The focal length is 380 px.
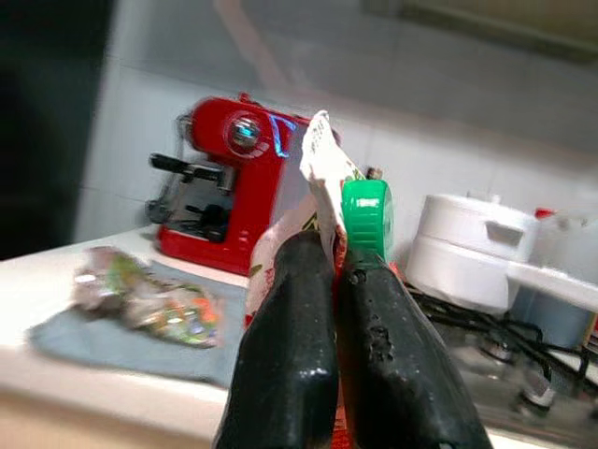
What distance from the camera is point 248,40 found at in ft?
2.757

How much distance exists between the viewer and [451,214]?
24.42 inches

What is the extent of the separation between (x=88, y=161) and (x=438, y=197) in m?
0.745

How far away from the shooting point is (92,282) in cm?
32.1

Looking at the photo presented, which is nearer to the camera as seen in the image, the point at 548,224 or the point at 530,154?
the point at 548,224

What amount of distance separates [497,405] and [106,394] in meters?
0.330

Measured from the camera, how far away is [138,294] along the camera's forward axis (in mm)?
333

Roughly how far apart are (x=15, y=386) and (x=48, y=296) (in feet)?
0.346

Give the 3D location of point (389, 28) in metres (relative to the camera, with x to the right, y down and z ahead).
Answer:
(0.207, -0.424, 0.841)

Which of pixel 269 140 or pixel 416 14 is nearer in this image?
pixel 269 140

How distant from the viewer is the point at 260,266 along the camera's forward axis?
123 mm

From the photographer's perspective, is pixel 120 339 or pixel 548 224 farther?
pixel 548 224

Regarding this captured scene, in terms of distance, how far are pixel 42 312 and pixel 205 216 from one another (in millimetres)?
500

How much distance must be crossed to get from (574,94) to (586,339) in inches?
21.44

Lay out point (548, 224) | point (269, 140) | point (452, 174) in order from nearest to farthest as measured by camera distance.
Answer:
point (269, 140)
point (548, 224)
point (452, 174)

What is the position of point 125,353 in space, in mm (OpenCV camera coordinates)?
(-131, 104, 287)

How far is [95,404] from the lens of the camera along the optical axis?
0.880 ft

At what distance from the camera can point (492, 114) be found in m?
0.853

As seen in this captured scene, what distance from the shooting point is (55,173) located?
0.763 meters

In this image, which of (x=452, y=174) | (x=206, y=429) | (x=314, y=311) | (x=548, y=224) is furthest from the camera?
(x=452, y=174)

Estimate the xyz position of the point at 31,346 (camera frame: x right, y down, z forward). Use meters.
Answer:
(-0.190, 0.092, 0.268)

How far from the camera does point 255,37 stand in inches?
33.07

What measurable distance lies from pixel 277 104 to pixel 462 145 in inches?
17.07
